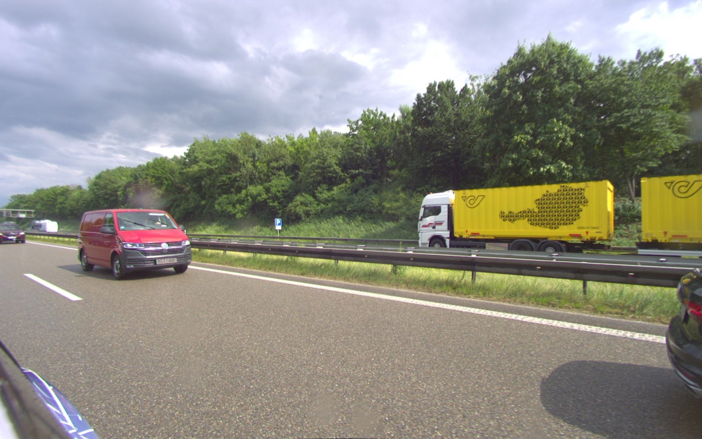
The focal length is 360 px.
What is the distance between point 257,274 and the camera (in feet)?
36.0

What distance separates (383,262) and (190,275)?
577 centimetres

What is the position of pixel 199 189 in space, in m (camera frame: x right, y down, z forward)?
(-29.28, -5.63, 73.21)

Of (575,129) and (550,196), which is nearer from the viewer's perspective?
(550,196)

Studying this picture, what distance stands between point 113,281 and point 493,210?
17.8 m

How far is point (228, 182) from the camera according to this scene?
220ft

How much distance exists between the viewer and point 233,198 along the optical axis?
6508 centimetres

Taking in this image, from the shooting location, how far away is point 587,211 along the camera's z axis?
1725 centimetres

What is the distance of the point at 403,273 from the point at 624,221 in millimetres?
13292

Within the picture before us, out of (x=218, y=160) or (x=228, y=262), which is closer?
(x=228, y=262)

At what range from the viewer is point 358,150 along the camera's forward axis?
50798mm

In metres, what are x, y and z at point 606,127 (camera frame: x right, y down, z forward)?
(18.78, -6.36, 26.29)

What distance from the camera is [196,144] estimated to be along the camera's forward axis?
74.5 meters

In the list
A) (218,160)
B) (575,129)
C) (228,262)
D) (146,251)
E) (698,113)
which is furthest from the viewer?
(218,160)

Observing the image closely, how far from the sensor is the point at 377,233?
38.9m

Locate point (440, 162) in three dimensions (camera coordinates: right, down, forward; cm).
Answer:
(1045, -597, 4044)

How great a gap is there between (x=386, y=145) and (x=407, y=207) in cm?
1192

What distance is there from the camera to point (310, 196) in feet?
174

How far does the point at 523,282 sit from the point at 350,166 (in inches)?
1775

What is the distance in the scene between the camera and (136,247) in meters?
10.5

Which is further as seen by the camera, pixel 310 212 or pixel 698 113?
pixel 310 212

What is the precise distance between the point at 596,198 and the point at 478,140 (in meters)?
17.6

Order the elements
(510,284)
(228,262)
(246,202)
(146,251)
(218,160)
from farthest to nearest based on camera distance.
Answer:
1. (218,160)
2. (246,202)
3. (228,262)
4. (146,251)
5. (510,284)
